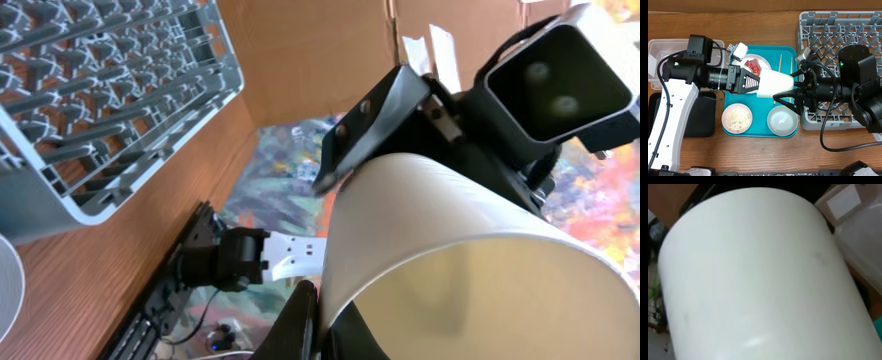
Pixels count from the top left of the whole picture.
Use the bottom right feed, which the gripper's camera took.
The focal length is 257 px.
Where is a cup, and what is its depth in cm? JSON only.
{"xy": [773, 315], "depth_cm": 6.5}
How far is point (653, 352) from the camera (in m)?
0.363
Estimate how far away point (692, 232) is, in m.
0.080
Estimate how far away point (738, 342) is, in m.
0.064
